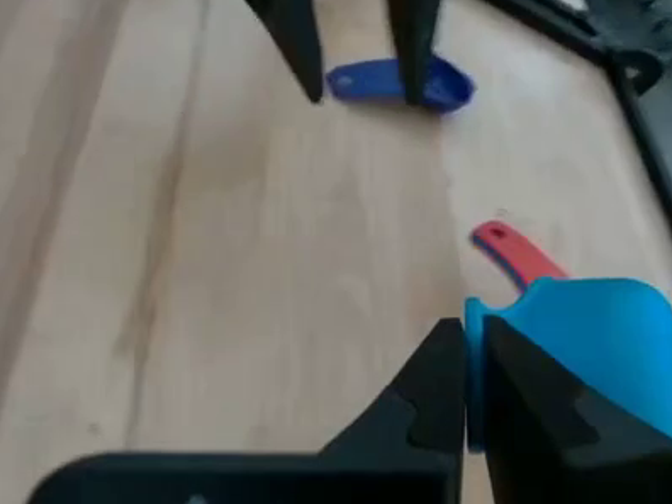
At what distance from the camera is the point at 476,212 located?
0.394 metres

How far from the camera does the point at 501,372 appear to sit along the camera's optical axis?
77mm

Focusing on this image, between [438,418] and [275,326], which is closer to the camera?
[438,418]

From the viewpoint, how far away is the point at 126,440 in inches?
8.85

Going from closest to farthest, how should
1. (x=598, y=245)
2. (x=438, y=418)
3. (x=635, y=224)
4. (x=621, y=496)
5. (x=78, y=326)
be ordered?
1. (x=621, y=496)
2. (x=438, y=418)
3. (x=78, y=326)
4. (x=598, y=245)
5. (x=635, y=224)

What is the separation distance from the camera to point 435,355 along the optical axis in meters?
0.084

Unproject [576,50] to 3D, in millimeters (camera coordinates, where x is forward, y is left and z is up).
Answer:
(630, -291, 245)

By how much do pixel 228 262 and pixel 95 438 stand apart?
9.8 centimetres

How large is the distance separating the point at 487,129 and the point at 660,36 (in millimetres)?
3714

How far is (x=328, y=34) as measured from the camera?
417 millimetres

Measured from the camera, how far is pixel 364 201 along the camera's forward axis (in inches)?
13.69

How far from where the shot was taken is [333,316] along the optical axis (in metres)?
0.296

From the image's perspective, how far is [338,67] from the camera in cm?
39.2

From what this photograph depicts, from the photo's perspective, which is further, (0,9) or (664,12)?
(664,12)

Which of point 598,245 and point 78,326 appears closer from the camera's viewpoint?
point 78,326

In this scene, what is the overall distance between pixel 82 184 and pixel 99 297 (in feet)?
0.191

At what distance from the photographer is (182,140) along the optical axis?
1.012ft

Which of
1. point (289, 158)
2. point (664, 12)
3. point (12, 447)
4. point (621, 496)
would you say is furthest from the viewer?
point (664, 12)

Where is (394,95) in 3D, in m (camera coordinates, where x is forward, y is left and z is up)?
(0.418, -0.046, 0.120)

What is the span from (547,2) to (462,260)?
0.440 m

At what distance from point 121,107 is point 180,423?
16.7cm

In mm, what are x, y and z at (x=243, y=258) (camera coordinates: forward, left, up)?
(289, 46, -3)

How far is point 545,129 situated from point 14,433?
0.468 m
